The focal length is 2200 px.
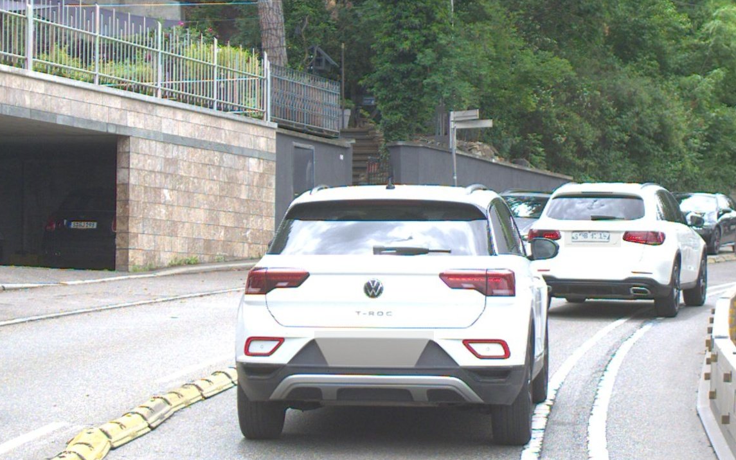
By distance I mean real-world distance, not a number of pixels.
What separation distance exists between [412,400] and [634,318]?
49.0 feet

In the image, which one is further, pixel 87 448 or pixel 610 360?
pixel 610 360

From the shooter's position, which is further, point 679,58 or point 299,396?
point 679,58

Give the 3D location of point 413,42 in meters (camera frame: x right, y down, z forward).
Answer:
(0.95, -3.92, 46.21)

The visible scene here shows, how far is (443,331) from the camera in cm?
1233

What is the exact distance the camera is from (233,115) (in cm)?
3787

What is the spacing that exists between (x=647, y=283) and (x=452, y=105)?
2535 cm

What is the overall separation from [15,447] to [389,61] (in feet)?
113

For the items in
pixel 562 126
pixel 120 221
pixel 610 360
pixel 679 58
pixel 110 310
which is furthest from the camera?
pixel 679 58

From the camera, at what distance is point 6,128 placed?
34.7 metres

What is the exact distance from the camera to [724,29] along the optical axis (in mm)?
67234

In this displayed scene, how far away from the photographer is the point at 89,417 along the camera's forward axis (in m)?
14.5

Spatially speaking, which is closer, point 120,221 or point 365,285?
point 365,285

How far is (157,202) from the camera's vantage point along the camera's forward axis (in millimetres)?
35213

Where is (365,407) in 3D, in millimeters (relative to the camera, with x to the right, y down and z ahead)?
(-13, 996, 12429)

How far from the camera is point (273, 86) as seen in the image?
39.9 m

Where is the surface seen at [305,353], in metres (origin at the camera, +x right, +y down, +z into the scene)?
(-0.35, 0.69, 12.33)

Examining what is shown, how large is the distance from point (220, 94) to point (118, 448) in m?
25.4

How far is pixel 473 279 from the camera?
40.6 ft

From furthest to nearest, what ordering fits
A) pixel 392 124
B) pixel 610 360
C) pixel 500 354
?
pixel 392 124, pixel 610 360, pixel 500 354

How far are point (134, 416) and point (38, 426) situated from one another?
0.80 meters

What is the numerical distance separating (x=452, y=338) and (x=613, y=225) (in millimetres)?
14114

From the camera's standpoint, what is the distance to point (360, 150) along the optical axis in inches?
1705
